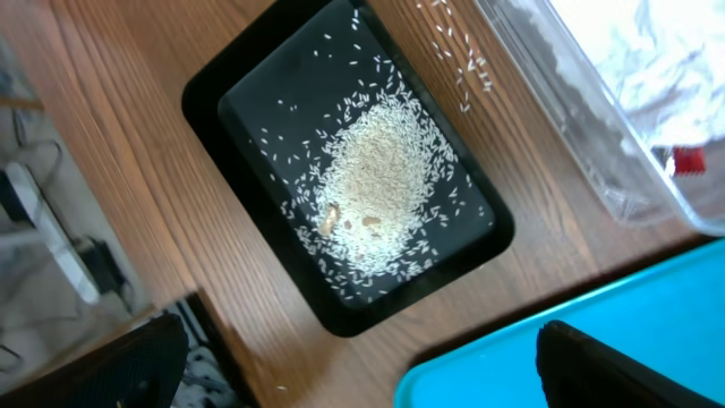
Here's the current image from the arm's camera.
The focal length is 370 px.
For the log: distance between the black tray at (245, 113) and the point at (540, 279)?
About 313 mm
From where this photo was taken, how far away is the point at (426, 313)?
About 344 mm
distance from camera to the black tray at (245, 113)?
About 358 mm
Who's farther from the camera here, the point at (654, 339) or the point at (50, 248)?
The point at (50, 248)
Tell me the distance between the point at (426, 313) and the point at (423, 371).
About 56 mm
